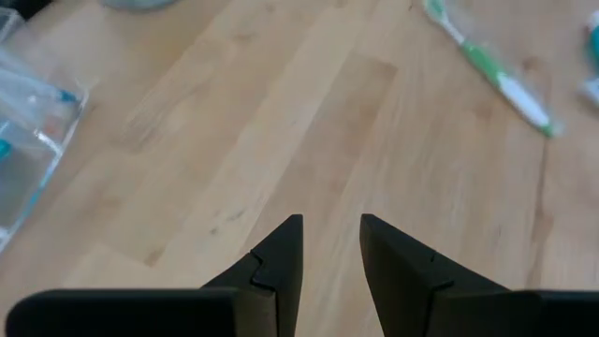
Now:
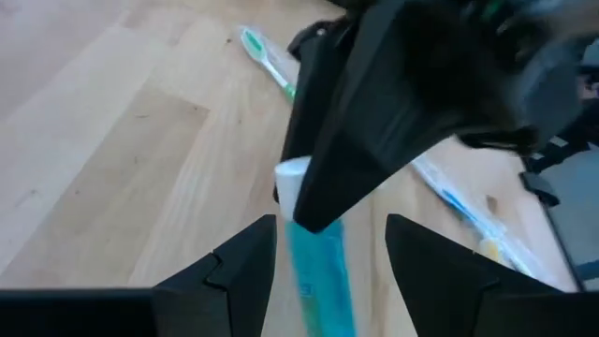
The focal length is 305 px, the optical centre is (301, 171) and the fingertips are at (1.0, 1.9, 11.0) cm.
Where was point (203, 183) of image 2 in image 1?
[392, 125]
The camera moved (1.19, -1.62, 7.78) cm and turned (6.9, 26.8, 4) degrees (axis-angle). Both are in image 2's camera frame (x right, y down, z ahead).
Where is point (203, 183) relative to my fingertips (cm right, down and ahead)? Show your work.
Match in image 1: (392, 125)
Lens distortion: small
With the camera's turn undone = (392, 125) rotated by (-6.9, -26.8, -4) degrees = (244, 162)
Parallax in x = 244 - 203 = 41 px
Pixels from centre = 244 - 301 = -57 px
Depth = (focal length * move right - pixels from centre * move ahead) / parallax = (305 * 1.19 - (-57) * 7.78) / 41 = (362.95 - (-443.46)) / 41 = 806.41 / 41 = 19.7 cm
Right of the camera = (x - centre x) * depth / focal length = (203 - 301) * 19.7 / 305 = -6.3 cm
Down from the camera = (y - centre y) * depth / focal length = (183 - 171) * 19.7 / 305 = 0.8 cm
Offset = (right, down, depth) - fingertips = (-6.3, 0.8, 19.7) - (1.0, 1.9, 11.0) = (-7.3, -1.1, 8.7) cm
Would closing now pinch that exact spot? no
